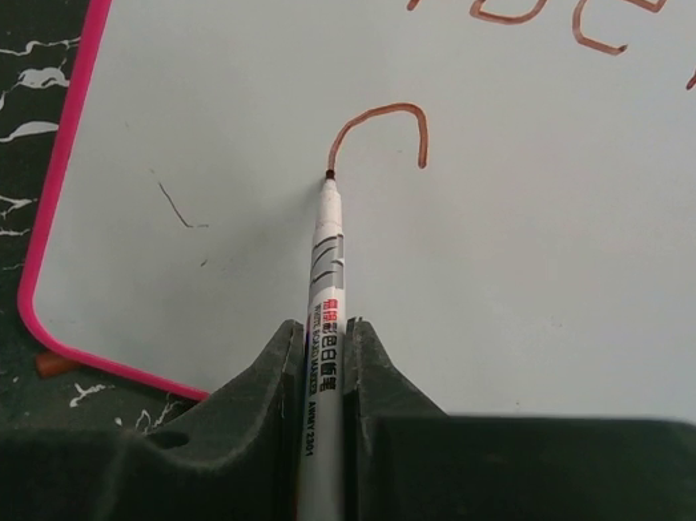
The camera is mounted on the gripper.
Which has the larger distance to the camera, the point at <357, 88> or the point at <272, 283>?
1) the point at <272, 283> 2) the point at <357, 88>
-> 1
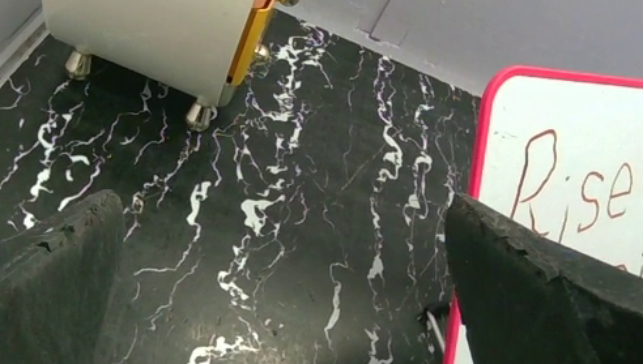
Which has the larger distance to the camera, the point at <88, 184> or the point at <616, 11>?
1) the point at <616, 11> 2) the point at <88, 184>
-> 1
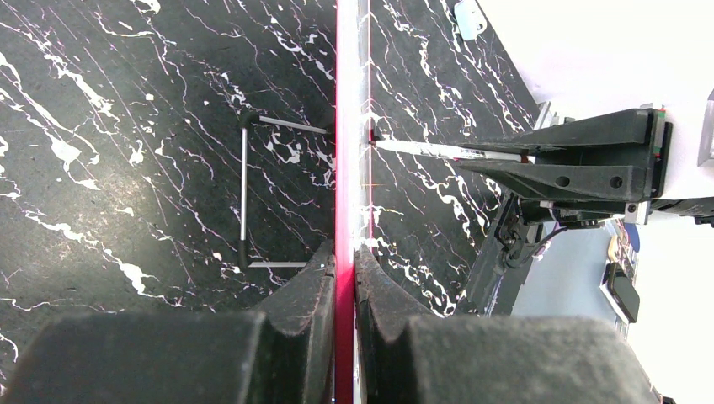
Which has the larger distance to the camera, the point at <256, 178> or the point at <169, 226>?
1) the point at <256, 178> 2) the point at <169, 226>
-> 1
